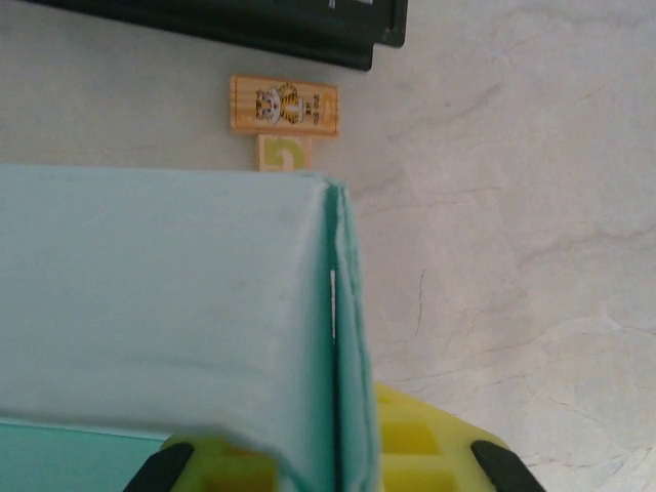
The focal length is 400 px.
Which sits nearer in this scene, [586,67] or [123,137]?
[123,137]

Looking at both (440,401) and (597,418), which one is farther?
(597,418)

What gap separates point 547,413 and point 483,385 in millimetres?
74

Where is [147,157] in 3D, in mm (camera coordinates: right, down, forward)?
(-91, -47, 208)

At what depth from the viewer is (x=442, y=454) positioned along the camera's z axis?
0.198ft

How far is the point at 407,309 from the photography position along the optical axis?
268mm

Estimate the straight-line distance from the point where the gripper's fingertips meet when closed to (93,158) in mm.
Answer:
177

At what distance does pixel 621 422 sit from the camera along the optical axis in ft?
1.15

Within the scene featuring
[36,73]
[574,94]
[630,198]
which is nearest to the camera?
[36,73]

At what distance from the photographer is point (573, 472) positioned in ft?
1.10

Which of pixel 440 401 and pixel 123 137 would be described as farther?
pixel 440 401

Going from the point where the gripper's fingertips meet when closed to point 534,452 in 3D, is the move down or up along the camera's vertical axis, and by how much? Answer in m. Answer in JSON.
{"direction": "down", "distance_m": 0.129}

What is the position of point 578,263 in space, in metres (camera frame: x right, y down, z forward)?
(0.202, 0.013, 0.316)

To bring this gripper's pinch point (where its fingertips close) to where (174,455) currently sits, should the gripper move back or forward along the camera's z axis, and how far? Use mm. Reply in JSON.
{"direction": "back", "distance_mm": 32}

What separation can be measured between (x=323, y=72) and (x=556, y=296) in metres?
0.24

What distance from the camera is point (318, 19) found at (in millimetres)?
190

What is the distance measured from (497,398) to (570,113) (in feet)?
0.72

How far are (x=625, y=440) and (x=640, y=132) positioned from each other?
26.6 centimetres

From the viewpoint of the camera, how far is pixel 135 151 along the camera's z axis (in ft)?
0.68

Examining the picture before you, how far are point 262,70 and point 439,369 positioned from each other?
0.736 ft

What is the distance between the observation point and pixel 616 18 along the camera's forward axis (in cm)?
30.5

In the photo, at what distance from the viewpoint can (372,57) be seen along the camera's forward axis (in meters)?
0.24

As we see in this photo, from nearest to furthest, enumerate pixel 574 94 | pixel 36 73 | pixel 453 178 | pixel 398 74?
pixel 36 73 → pixel 398 74 → pixel 453 178 → pixel 574 94

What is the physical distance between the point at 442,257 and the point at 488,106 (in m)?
0.11

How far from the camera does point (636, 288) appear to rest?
0.34 meters

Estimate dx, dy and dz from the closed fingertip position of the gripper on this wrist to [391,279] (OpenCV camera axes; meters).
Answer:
(0.042, -0.014, 0.169)

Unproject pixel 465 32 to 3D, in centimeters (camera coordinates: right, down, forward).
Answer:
(9.4, -14.2, 26.3)
